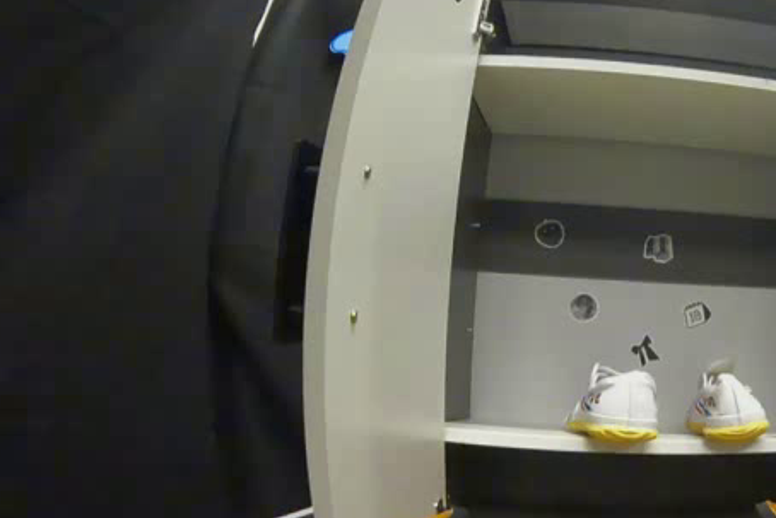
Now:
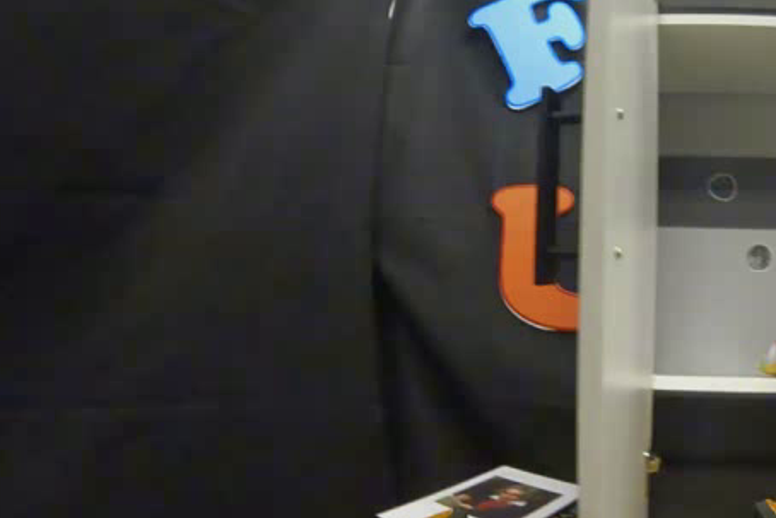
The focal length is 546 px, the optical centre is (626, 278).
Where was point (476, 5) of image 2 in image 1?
[339, 30]
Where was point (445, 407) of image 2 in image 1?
[279, 439]
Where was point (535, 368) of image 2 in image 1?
hidden
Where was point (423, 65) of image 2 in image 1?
[282, 89]
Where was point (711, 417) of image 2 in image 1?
[521, 468]
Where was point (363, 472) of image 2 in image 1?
[197, 499]
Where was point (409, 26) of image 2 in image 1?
[274, 47]
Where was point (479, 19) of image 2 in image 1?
[340, 45]
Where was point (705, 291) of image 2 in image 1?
[523, 339]
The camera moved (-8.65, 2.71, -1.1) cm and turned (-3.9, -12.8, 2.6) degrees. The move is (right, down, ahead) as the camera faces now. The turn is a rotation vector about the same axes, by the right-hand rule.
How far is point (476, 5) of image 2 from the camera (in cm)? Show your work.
In image 1: (339, 30)
Lens distortion: too large to triangulate
Depth by eye ≈ 100.8 cm
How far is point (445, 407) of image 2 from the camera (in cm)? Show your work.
In image 1: (279, 439)
Lens distortion: too large to triangulate
Depth by eye ≈ 100.6 cm
